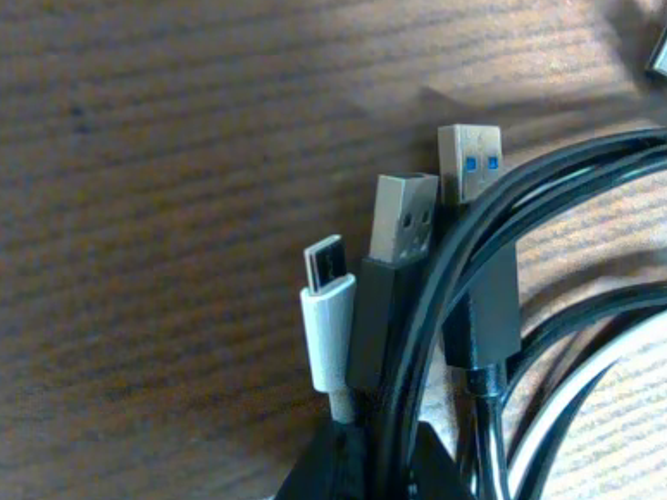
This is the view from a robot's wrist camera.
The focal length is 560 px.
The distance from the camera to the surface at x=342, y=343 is 3.2 in.
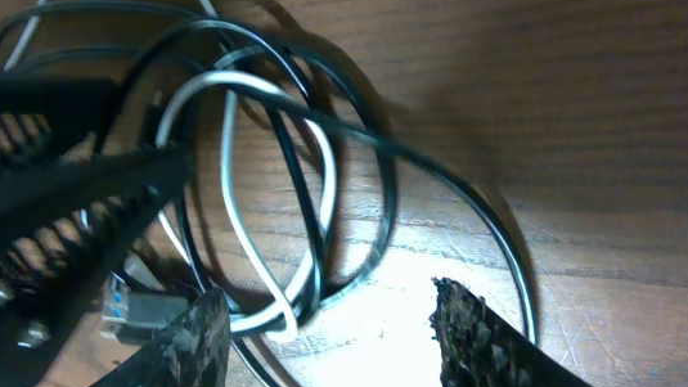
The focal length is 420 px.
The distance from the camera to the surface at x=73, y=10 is 7.0 in.
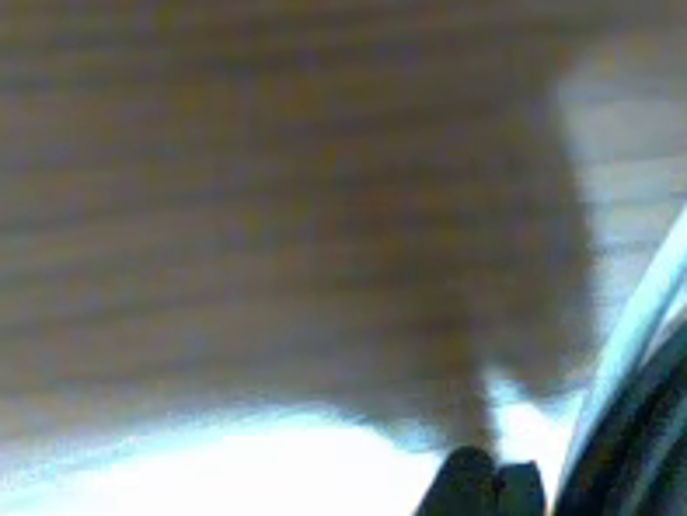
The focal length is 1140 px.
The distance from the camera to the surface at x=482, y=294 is 4.2 in.
